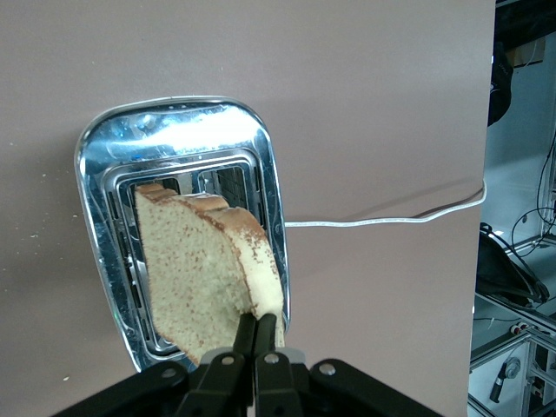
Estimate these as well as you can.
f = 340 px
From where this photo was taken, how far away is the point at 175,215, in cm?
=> 19
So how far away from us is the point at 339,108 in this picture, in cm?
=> 49
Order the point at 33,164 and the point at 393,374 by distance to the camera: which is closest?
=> point at 33,164
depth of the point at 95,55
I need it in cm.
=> 37
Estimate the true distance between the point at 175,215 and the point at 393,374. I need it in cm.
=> 66
